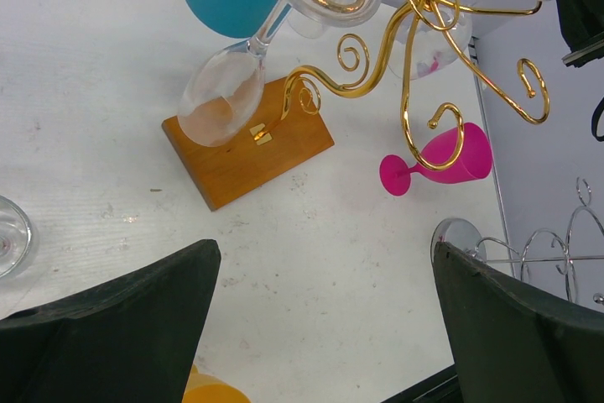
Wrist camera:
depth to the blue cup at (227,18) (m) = 0.29
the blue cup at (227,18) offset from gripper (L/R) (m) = left by 0.09
